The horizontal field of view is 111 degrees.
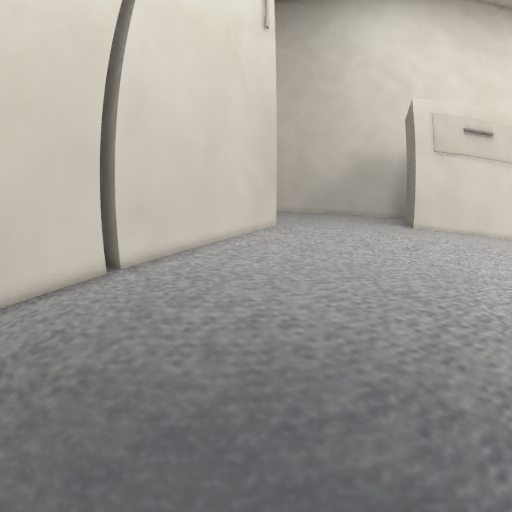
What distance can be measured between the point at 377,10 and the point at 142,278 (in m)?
3.343

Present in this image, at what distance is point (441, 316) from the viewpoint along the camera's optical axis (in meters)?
0.317

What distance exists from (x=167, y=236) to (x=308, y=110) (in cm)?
236.2

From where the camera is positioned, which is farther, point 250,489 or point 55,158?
point 55,158

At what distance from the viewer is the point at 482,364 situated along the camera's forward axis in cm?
19.5

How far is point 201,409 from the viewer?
0.179 m

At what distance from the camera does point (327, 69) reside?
2.201 metres

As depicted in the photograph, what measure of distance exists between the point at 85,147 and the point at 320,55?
278.3cm

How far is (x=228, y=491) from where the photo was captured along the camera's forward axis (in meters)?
0.109

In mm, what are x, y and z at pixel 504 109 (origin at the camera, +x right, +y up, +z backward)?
(2439, 1438, -1487)

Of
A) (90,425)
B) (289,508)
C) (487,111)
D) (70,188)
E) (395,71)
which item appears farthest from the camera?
(395,71)

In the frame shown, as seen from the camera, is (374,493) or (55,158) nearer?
(374,493)

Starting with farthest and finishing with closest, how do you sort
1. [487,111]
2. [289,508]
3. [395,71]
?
[395,71] > [487,111] > [289,508]

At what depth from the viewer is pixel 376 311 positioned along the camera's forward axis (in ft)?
1.155

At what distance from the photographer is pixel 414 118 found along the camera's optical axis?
1.298 meters

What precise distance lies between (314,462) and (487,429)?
14.3 centimetres

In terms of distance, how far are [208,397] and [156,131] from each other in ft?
2.058

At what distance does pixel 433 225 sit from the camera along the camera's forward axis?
139.4cm

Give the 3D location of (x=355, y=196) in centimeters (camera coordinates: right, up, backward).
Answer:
(96.1, 57.5, -239.8)

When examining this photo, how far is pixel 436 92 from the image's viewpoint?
1795 mm

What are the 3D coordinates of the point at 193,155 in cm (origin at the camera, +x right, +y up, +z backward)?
(-18.7, 30.1, -74.2)

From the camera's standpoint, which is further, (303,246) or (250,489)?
(303,246)

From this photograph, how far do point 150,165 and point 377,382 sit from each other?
0.639 metres
